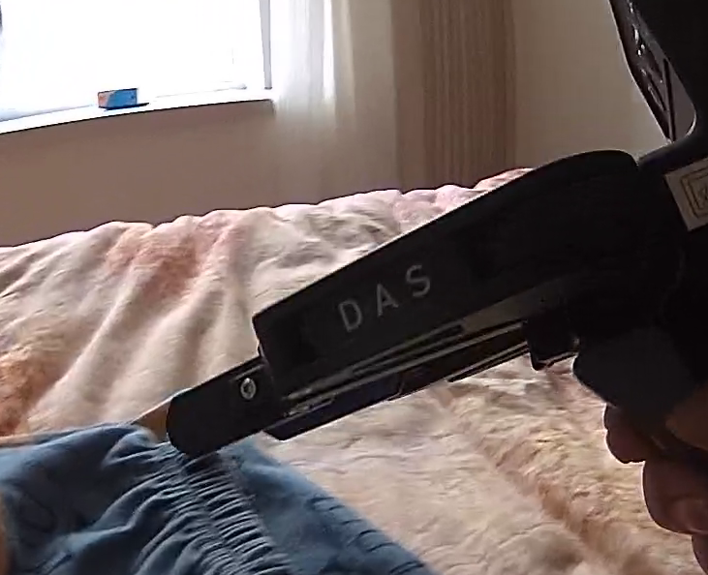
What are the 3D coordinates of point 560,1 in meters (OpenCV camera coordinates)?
(0.505, -0.696, 1.594)

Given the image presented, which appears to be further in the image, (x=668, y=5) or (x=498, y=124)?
(x=498, y=124)

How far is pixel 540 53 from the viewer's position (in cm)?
169.9

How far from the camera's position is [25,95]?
1.99m

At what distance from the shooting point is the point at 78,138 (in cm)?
155.0

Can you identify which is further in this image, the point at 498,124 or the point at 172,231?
the point at 498,124

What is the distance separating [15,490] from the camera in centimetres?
19.2

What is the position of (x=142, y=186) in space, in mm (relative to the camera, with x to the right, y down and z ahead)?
(-484, -248, 1640)

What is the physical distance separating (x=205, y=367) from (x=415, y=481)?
13.3 centimetres

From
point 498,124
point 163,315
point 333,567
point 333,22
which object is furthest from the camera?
point 498,124

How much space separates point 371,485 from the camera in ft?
0.91

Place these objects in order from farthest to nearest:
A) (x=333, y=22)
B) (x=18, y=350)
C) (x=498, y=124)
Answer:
(x=498, y=124)
(x=333, y=22)
(x=18, y=350)

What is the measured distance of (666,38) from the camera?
13.0 cm

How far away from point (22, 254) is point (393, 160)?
1337mm

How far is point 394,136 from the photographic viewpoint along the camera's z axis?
172.4 centimetres

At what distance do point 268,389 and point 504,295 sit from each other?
0.187 feet

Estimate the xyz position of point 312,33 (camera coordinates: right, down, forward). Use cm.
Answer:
(-8.1, -61.4, 166.4)

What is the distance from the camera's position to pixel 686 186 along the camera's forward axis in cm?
12.5

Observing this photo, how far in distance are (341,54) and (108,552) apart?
1612 millimetres

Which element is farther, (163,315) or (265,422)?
(163,315)

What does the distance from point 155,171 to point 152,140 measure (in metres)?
0.07

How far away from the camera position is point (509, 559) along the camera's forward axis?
0.24 meters

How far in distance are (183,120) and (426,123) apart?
1.892 ft
